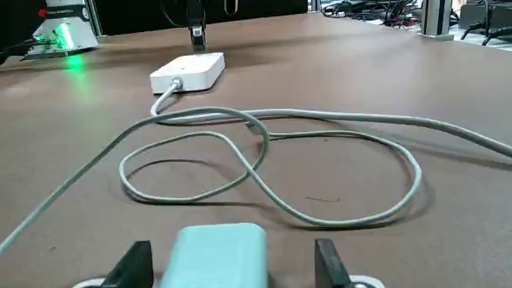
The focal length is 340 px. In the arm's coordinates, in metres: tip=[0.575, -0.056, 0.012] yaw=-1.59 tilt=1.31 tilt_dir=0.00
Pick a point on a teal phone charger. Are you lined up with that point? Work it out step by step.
Teal phone charger: at (211, 277)
Going straight down, the gripper lands at: (234, 248)
Offset right in the picture ≈ -0.006 m
Offset up in the picture ≈ -0.028 m
Picture right, in the arm's axes = (cos(yaw), sin(yaw)) = (cos(-1.59), sin(-1.59)) = (-0.019, -1.000)
Picture up, in the arm's axes = (-sin(yaw), cos(yaw)) = (1.000, -0.019)
Move = offset right × picture right + offset up × picture up = -0.006 × (-0.019, -1.000) + (-0.028) × (1.000, -0.019) = (-0.028, 0.007) m
New position = tip + move = (0.575, -0.056) + (-0.028, 0.007) = (0.547, -0.049) m
Distance to move = √((-0.028)² + 0.007²) = 0.029 m
Lined up (within 0.02 m)? 0.029 ≥ 0.02, so no
